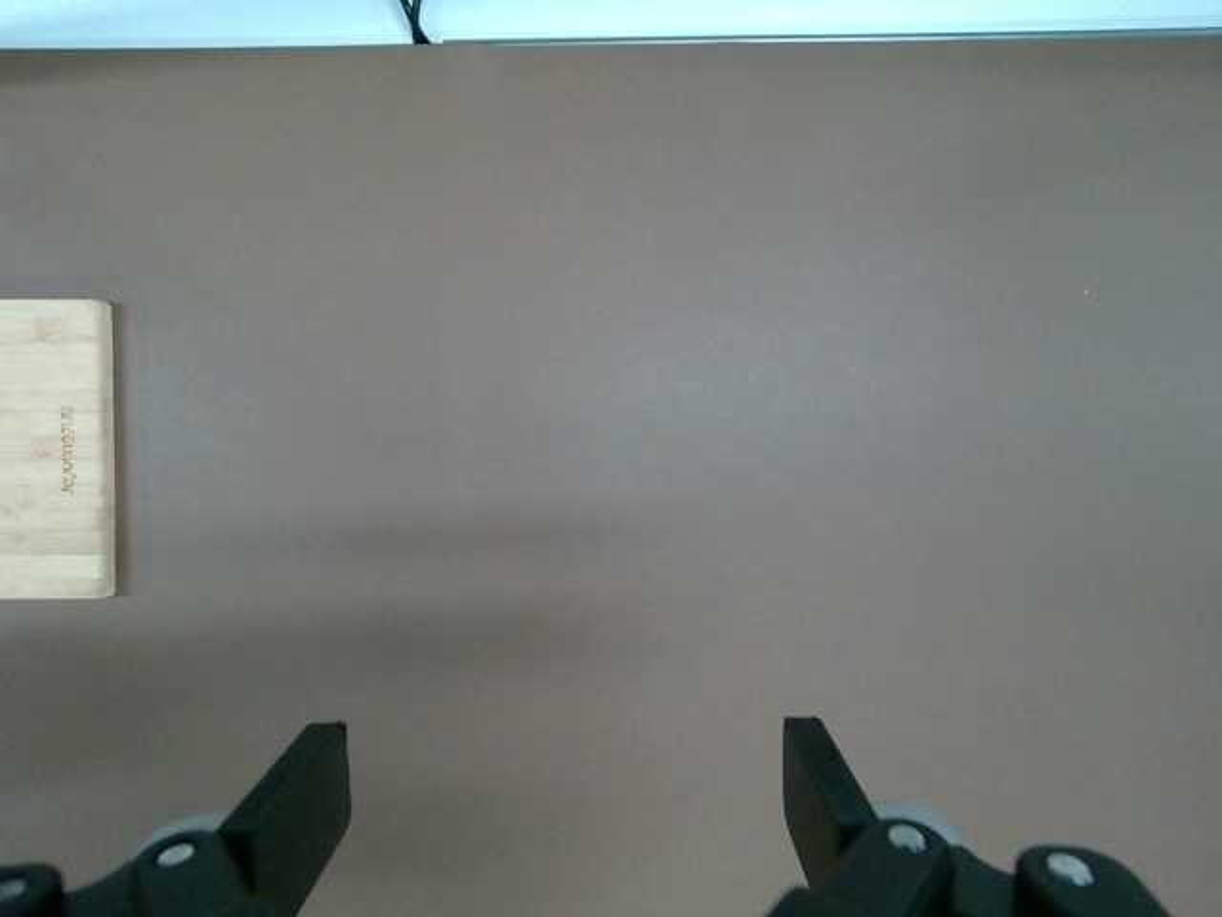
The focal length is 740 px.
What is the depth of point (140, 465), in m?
0.598
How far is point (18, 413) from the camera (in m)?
0.578
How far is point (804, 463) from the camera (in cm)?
59.5
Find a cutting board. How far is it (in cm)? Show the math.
Location: (58, 377)
Edges: (58, 300), (58, 597)
Span in the image = 597 - 300 = 297 px
Physical span ≈ 23.5 cm
Depth = focal length * physical span / span in the image = 740 * 23.5 / 297 = 58.6 cm
